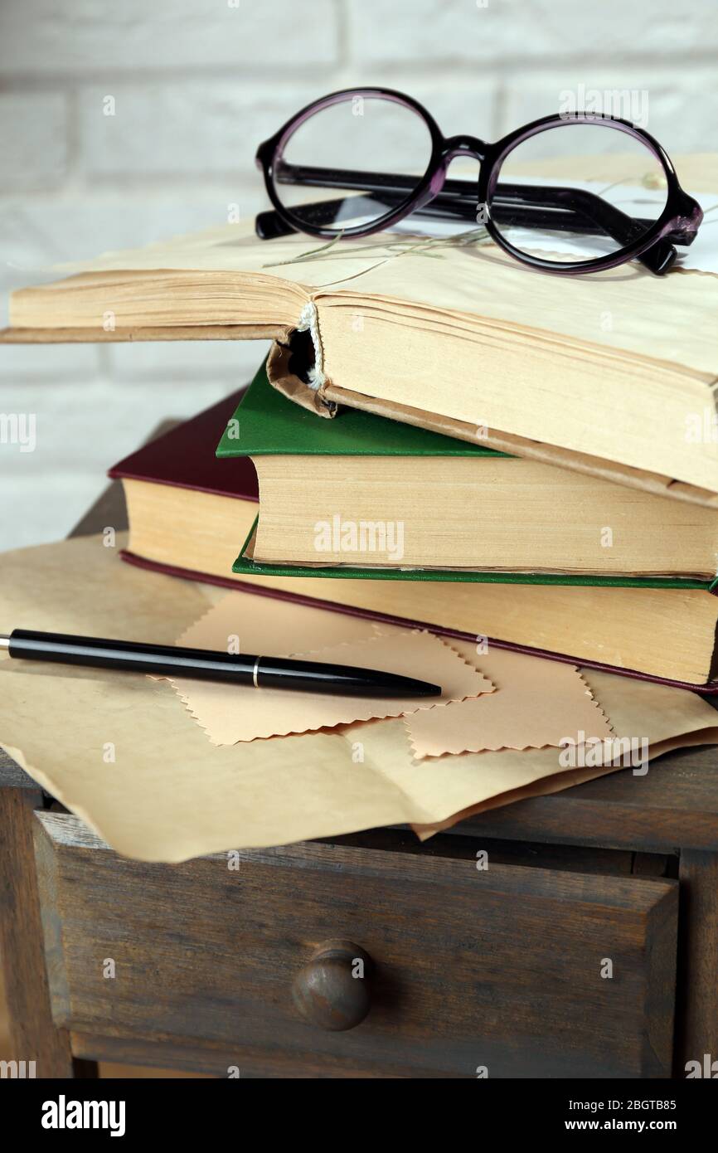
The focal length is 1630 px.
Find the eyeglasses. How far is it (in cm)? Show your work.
Pixel: (505, 192)
Endpoints: (259, 157), (699, 209)
Size in the image = √((699 − 259)² + (209 − 157)²) = 443 px
Actual size ≈ 13.8 cm
Depth = focal length × actual size ÷ size in the image = 1630 × 13.8 ÷ 443 = 50.8 cm
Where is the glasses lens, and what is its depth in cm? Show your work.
Pixel: (576, 192)
Endpoints: (489, 207), (664, 175)
Size in the image = √((664 − 489)² + (207 − 175)²) = 178 px
Actual size ≈ 5.5 cm
Depth = focal length × actual size ÷ size in the image = 1630 × 5.5 ÷ 178 = 50.4 cm
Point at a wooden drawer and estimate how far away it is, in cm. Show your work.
Pixel: (409, 931)
Endpoints: (45, 941), (672, 982)
Size in the image = √((672 − 45)² + (982 − 941)²) = 628 px
Actual size ≈ 16.8 cm
Depth = focal length × actual size ÷ size in the image = 1630 × 16.8 ÷ 628 = 43.6 cm
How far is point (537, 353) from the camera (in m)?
0.406
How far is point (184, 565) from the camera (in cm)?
50.6
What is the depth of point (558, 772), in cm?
40.8
